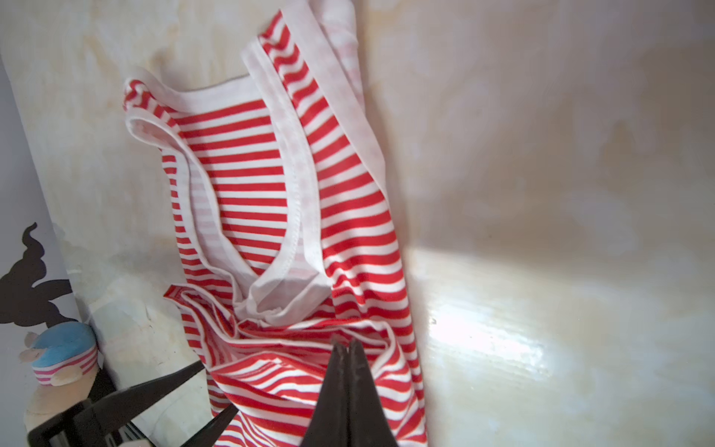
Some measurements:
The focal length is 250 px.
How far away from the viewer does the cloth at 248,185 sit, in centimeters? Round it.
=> 17 centimeters.
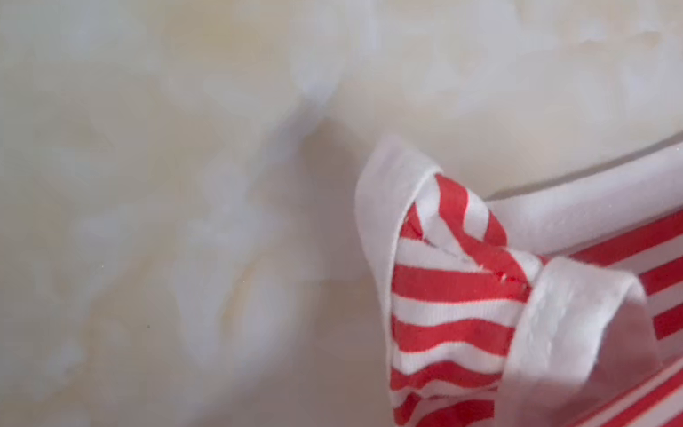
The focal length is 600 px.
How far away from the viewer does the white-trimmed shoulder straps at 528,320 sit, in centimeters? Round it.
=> 10 centimeters.
